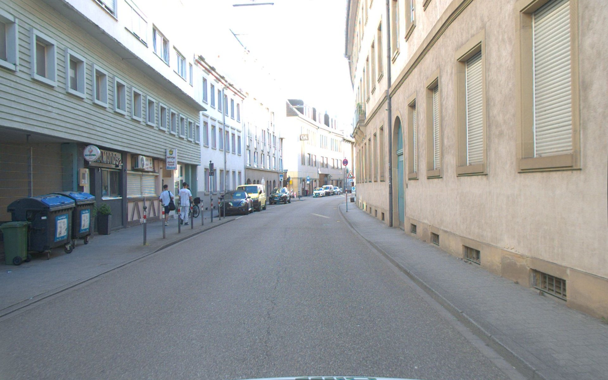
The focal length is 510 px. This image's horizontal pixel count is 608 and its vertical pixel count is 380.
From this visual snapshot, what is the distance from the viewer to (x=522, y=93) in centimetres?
749

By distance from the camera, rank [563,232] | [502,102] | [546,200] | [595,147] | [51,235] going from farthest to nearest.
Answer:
[51,235] > [502,102] > [546,200] > [563,232] > [595,147]

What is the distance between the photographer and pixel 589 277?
5865mm

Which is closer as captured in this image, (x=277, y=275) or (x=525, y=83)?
(x=525, y=83)

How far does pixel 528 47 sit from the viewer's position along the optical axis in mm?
7421

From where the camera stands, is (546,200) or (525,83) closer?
(546,200)

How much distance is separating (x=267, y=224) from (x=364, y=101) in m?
12.2

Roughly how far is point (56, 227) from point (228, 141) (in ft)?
101

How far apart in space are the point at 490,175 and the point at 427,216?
15.8ft

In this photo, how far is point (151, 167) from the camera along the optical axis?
76.6 ft

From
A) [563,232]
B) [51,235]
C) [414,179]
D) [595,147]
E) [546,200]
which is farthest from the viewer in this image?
[414,179]

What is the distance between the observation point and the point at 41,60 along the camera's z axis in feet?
44.6

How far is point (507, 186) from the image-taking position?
8147mm

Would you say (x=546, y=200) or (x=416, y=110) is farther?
(x=416, y=110)

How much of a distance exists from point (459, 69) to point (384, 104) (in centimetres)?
1080

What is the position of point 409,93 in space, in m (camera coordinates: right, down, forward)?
(3.15, -2.78, 16.01)

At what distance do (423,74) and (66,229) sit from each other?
10017 millimetres

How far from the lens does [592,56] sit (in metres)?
5.76

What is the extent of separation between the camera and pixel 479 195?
9.37 meters

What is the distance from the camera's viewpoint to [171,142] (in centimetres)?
2621

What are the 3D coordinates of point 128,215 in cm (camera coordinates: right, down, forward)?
(-731, 110, 2067)

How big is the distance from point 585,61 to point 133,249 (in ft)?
37.4

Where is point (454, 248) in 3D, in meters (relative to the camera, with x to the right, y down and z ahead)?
(3.10, 1.25, 10.89)
